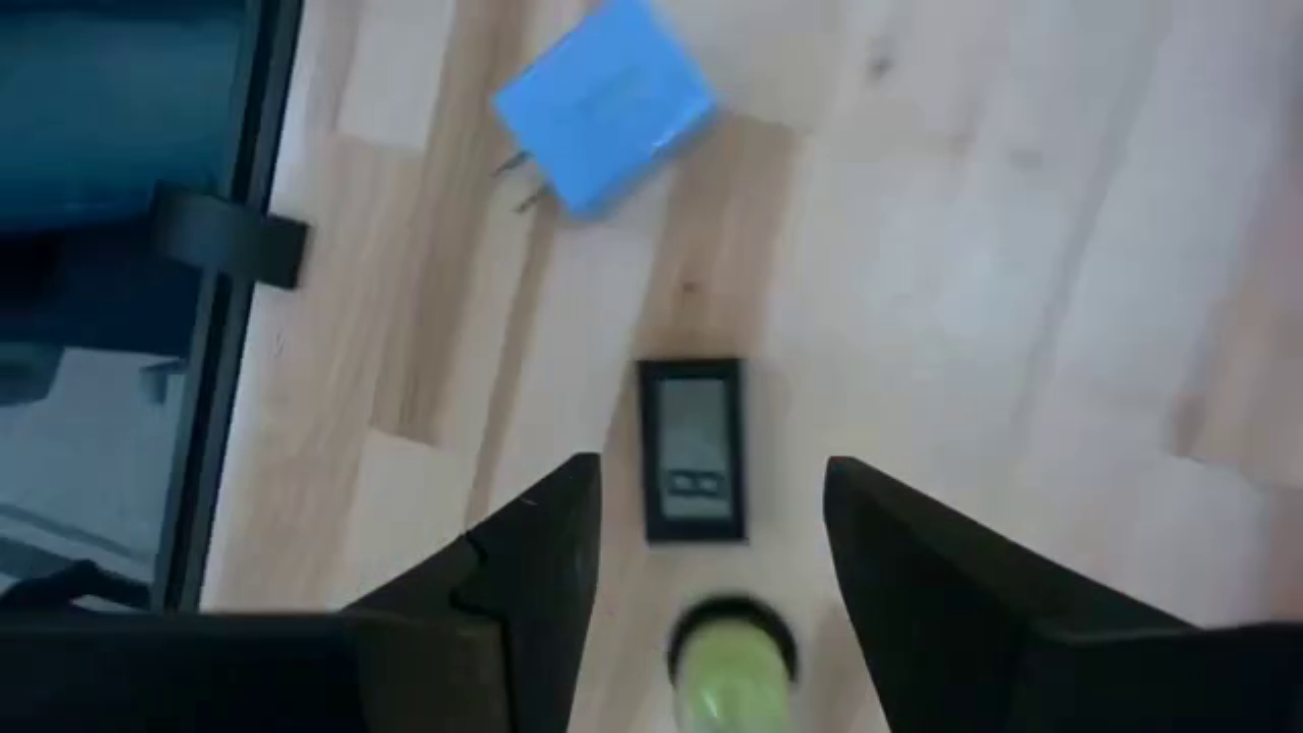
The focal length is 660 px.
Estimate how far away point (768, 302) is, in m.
0.219
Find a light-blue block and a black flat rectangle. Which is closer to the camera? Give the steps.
Light-blue block: pixel (603, 102), depth ≈ 19.2 cm
Black flat rectangle: pixel (693, 453), depth ≈ 21.6 cm
Compare the depths: 19.2 < 21.6
Closer: light-blue block
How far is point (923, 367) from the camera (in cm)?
21.6
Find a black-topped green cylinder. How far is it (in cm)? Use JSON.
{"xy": [729, 662], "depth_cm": 20.9}
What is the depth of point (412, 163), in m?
0.228
